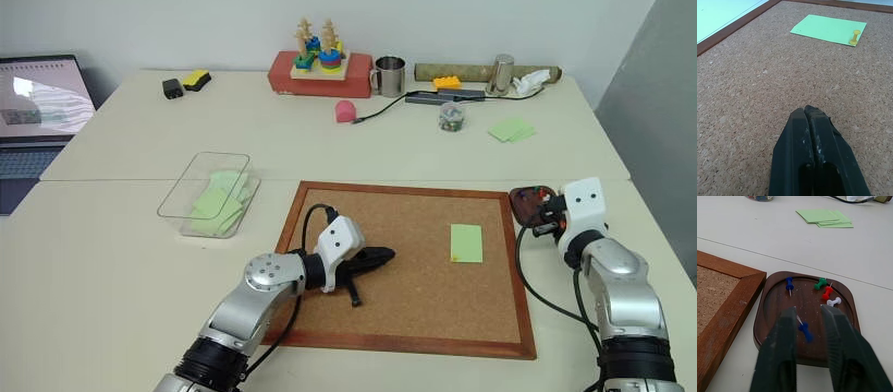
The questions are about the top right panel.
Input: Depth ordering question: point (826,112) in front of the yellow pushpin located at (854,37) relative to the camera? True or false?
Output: true
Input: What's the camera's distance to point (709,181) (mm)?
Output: approx. 83mm
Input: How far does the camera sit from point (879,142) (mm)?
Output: approx. 93mm
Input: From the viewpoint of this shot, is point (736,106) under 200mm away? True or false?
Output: true
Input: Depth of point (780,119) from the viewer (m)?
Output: approx. 0.107m
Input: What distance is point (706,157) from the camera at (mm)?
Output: approx. 92mm
